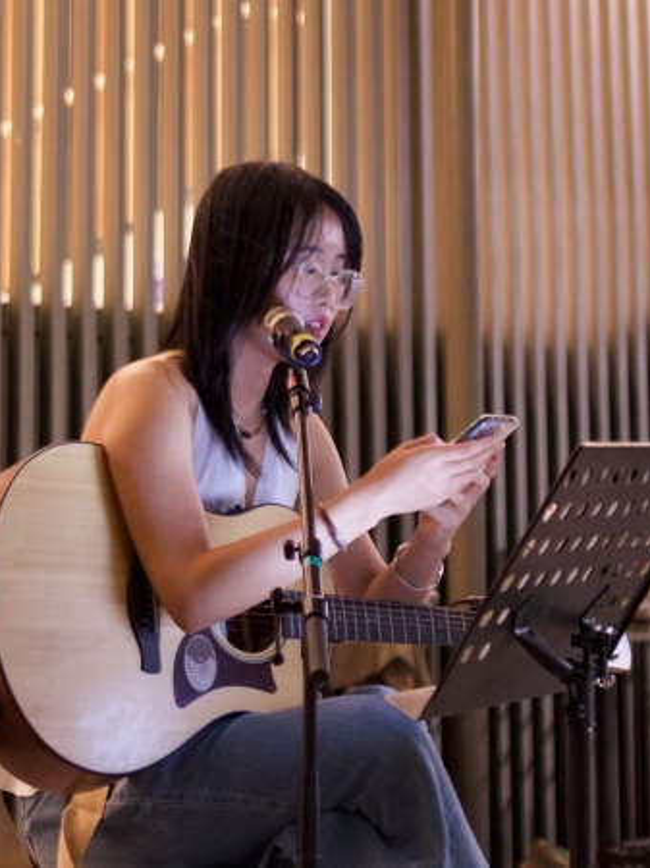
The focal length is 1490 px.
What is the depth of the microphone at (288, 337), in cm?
212.5
